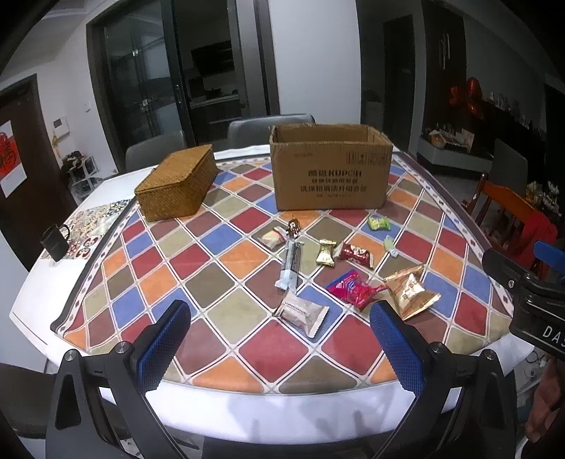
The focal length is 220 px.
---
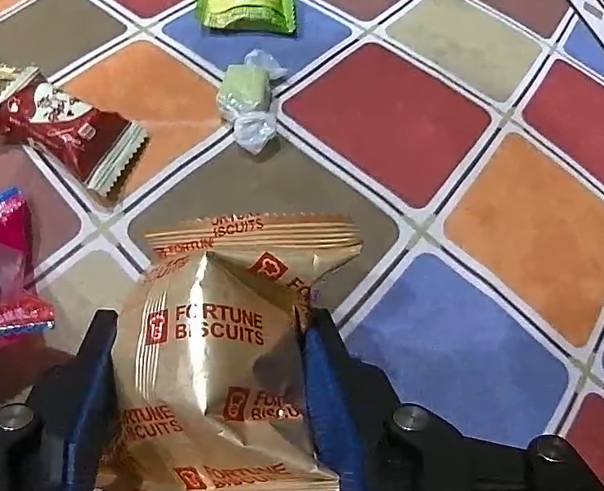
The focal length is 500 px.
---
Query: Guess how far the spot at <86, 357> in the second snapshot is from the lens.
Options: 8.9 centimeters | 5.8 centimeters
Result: 8.9 centimeters
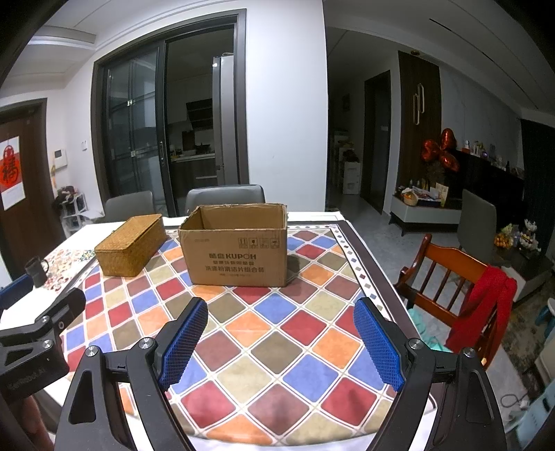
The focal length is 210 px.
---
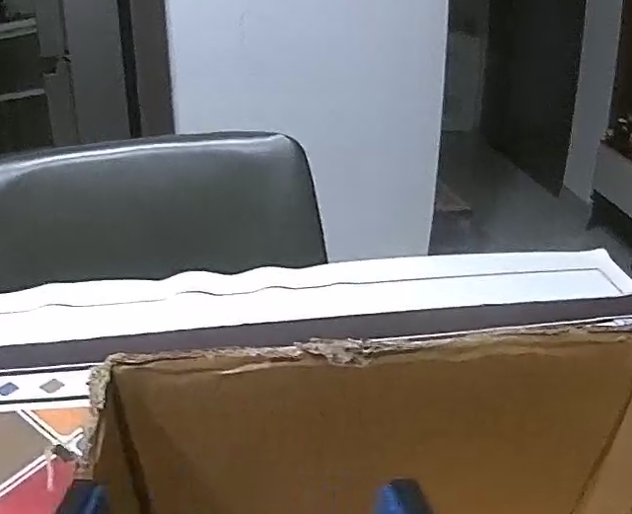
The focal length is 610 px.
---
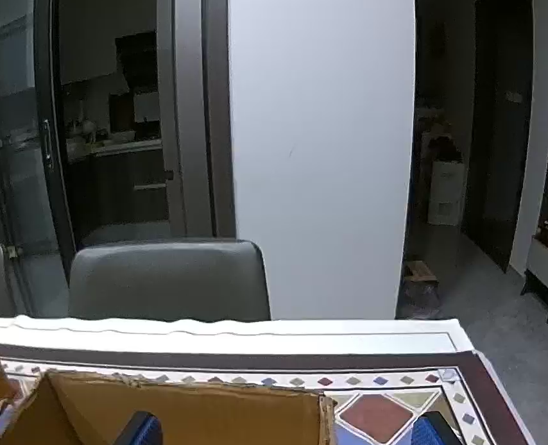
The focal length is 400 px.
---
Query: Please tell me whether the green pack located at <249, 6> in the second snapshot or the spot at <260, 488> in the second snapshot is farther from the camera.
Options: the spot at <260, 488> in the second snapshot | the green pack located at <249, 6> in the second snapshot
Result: the green pack located at <249, 6> in the second snapshot
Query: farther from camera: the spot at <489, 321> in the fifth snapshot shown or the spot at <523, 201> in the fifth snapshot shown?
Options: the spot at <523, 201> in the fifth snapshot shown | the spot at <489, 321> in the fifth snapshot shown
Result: the spot at <523, 201> in the fifth snapshot shown
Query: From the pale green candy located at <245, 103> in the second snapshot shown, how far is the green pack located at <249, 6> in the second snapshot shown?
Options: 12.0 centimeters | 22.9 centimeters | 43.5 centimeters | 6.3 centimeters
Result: 6.3 centimeters
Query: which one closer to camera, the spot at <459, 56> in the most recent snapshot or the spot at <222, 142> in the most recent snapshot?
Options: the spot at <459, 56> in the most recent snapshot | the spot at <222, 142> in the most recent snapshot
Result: the spot at <222, 142> in the most recent snapshot
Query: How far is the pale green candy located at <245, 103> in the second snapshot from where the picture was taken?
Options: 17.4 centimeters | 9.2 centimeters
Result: 17.4 centimeters
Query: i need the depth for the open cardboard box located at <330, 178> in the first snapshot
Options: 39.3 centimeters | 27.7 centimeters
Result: 39.3 centimeters
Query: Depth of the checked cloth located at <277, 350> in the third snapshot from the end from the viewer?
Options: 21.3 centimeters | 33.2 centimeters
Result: 33.2 centimeters
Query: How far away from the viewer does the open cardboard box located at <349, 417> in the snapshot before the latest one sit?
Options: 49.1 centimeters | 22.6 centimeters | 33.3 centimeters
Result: 22.6 centimeters
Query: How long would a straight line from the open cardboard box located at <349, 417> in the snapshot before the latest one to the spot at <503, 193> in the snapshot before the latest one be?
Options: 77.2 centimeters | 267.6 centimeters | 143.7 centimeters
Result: 267.6 centimeters
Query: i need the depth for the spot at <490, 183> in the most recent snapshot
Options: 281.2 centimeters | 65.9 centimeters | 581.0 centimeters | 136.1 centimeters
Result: 281.2 centimeters
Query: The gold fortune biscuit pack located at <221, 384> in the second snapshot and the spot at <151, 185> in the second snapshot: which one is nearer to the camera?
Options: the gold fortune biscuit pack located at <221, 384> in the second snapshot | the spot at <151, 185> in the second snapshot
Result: the gold fortune biscuit pack located at <221, 384> in the second snapshot
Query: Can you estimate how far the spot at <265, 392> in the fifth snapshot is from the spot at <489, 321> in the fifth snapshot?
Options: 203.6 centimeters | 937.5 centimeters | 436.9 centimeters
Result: 203.6 centimeters
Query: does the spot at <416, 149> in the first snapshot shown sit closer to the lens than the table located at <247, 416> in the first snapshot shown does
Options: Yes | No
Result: No
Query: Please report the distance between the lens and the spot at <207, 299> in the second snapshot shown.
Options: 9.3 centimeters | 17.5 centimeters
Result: 9.3 centimeters
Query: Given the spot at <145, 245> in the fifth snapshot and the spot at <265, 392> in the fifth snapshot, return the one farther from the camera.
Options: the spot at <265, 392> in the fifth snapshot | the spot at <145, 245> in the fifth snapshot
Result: the spot at <145, 245> in the fifth snapshot
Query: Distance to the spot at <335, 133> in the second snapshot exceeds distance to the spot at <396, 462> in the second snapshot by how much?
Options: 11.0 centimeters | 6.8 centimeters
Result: 11.0 centimeters
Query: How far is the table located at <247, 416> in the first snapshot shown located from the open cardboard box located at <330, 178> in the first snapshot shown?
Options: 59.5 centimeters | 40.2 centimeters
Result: 40.2 centimeters
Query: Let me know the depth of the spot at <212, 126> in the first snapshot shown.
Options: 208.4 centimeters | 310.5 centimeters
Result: 310.5 centimeters
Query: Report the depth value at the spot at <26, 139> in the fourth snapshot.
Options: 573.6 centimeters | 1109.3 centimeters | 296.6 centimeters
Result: 296.6 centimeters
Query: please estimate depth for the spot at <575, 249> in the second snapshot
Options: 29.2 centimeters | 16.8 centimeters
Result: 16.8 centimeters
